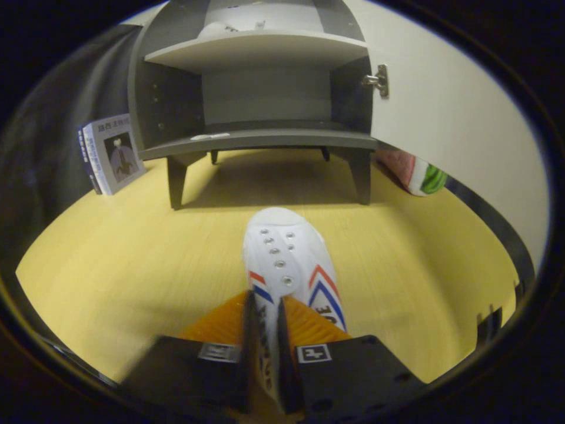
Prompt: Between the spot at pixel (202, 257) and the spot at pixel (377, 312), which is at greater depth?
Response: The spot at pixel (202, 257)

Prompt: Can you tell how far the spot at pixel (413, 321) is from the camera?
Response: 127 mm

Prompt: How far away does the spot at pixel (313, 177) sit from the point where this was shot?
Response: 408 mm

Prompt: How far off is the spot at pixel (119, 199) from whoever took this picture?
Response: 350 mm

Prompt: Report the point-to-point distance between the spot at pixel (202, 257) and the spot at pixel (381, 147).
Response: 286 mm

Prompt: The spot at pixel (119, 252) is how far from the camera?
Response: 205 mm

